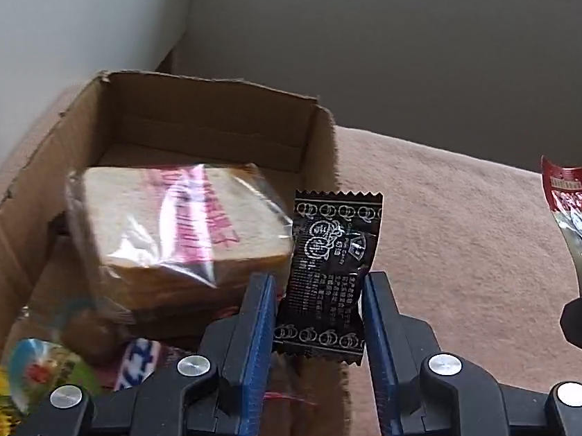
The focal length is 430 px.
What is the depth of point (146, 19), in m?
0.525
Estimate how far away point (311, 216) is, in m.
0.126
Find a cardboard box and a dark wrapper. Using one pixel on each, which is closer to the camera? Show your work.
Cardboard box: pixel (124, 118), depth ~ 29.0 cm
Dark wrapper: pixel (336, 228), depth ~ 12.3 cm
Comparison: 12.3 < 29.0
Answer: dark wrapper
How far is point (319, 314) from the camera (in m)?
0.113
